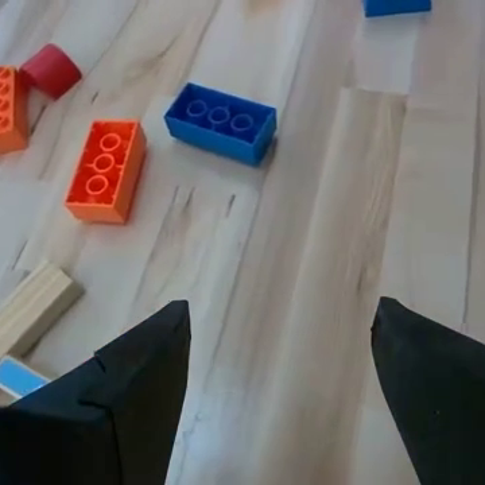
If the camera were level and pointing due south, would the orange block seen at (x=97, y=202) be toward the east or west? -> east
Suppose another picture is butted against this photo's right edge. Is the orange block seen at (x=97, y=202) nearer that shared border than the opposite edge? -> no
